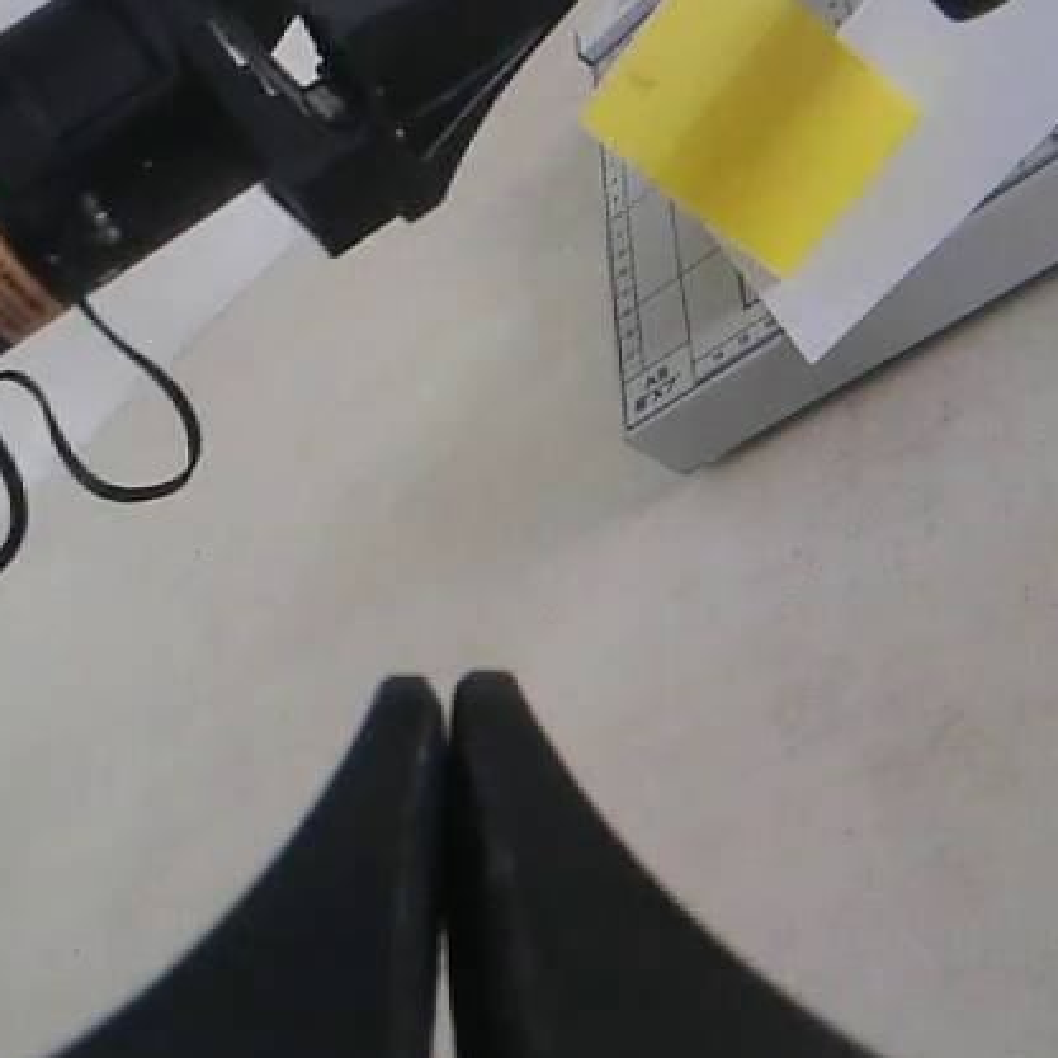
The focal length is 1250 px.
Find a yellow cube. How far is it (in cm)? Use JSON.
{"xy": [749, 107], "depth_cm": 35.1}
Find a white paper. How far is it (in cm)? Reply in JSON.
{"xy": [1028, 87], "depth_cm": 33.8}
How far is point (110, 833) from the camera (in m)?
0.69
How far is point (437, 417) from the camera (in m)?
0.60
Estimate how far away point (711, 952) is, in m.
0.07
